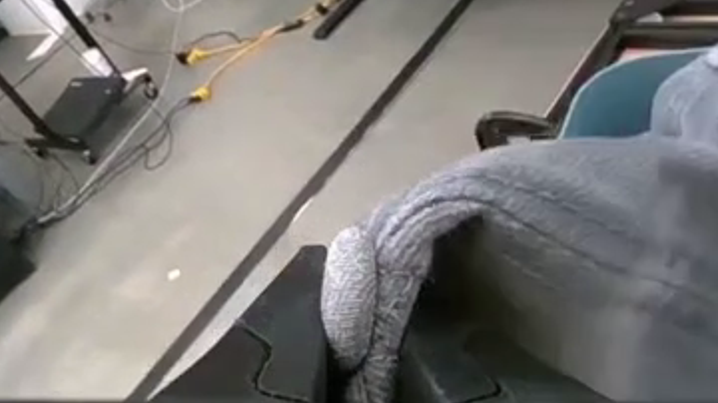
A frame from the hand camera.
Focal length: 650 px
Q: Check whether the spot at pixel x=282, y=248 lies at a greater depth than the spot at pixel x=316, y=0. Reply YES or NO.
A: NO.
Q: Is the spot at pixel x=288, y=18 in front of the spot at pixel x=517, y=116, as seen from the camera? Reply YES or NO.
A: NO.
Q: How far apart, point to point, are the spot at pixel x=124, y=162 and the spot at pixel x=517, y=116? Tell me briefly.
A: My estimate is 9.1 ft.
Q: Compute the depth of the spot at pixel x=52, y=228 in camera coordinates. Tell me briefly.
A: I'd estimate 9.5 ft.
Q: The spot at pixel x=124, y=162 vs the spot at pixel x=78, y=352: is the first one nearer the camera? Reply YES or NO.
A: NO.
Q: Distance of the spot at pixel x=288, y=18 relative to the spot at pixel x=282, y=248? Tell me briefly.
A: About 6.0 ft, straight-line.
